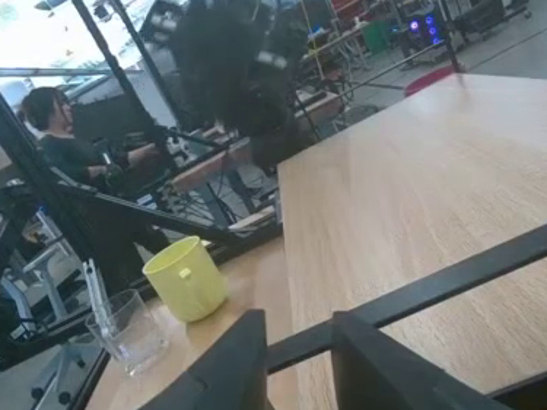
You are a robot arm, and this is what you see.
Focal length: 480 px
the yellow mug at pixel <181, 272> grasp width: 8.1 centimeters
